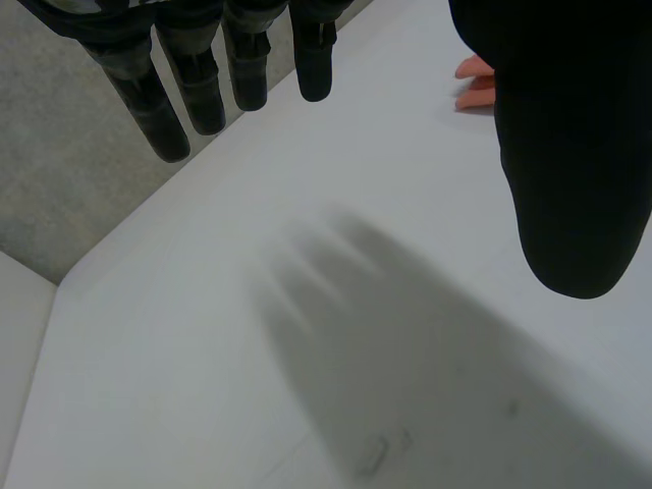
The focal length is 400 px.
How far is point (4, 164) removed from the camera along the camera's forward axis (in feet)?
1.751

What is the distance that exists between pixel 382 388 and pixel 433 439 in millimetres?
32

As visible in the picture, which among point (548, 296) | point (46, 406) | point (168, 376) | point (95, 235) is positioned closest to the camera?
point (548, 296)

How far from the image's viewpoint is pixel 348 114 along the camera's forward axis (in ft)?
1.272

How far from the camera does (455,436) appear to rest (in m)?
0.140

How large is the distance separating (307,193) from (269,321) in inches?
4.86

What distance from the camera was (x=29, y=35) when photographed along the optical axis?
19.50 inches

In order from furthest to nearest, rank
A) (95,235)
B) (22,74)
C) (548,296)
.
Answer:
(95,235) > (22,74) > (548,296)

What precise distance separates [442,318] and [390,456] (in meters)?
0.062

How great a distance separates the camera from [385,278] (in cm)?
21.4

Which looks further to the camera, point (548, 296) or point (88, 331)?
point (88, 331)

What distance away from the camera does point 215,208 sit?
424mm

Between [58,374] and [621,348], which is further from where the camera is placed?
[58,374]

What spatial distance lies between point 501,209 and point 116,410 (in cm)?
28.6

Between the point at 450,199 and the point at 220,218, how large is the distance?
24.5 cm

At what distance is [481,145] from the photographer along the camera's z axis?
9.58 inches

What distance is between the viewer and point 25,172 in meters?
0.547

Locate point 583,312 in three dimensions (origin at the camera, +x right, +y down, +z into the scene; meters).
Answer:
(0.093, 0.023, 0.145)

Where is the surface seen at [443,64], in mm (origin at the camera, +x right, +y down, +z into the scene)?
(101, -159, 344)

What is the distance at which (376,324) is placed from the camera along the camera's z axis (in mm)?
197

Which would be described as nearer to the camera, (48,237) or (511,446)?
(511,446)

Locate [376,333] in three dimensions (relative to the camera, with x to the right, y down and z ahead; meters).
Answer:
(0.024, 0.042, 0.194)

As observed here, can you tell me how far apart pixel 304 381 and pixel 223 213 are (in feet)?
0.804
